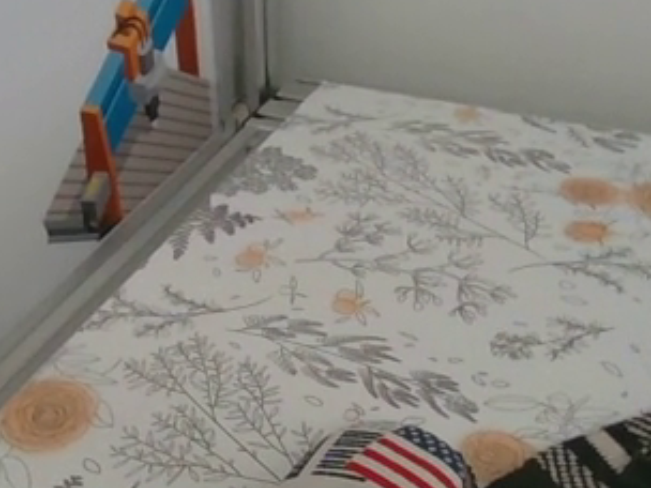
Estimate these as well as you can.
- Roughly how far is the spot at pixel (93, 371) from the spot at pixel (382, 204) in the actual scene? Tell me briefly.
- Best guess: 18.5 centimeters.
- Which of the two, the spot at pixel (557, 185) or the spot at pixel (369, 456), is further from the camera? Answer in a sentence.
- That would be the spot at pixel (557, 185).
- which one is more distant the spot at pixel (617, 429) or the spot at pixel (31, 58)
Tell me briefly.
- Probably the spot at pixel (31, 58).
